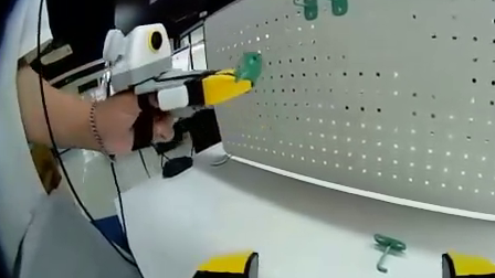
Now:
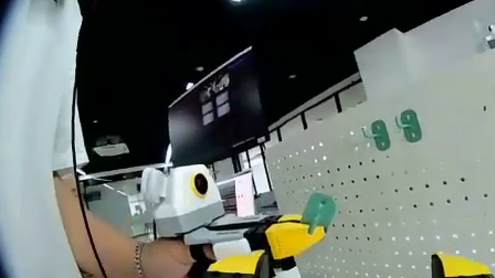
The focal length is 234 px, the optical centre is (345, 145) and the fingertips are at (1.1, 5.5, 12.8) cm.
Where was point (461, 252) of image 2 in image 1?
[383, 144]
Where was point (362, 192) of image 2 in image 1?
[287, 58]
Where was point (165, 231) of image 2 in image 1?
[119, 85]
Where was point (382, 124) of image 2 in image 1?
out of view
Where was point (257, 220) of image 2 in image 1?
[197, 73]
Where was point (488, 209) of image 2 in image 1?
[414, 108]
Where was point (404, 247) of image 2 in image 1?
[322, 119]
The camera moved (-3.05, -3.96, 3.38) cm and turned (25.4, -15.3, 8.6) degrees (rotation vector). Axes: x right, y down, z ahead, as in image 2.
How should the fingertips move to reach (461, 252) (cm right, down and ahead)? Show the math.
Match in image 1: (383, 144)
Lens distortion: too large to triangulate
Estimated depth ≈ 27.2 cm
Right of the camera ≈ 16.0 cm
Down from the camera ≈ 14.8 cm
From the fingertips = (right, down, depth) − fingertips = (16.0, 14.8, 27.2) − (1.1, 5.5, 12.8) = (14.9, 9.3, 14.4) cm
Is that point where the fingertips would close? no
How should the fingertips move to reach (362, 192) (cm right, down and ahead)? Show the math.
Match in image 1: (287, 58)
Lens distortion: too large to triangulate
Estimated depth ≈ 37.6 cm
Right of the camera = (x − centre x) × depth ÷ focal length = (362 − 345) × 37.6 ÷ 234 = 2.7 cm
Down from the camera = (y − centre y) × depth ÷ focal length = (192 − 145) × 37.6 ÷ 234 = 7.6 cm
From the fingertips = (right, down, depth) − fingertips = (2.7, 7.6, 37.6) − (1.1, 5.5, 12.8) = (1.6, 2.1, 24.8) cm
Is that point where the fingertips would close? no
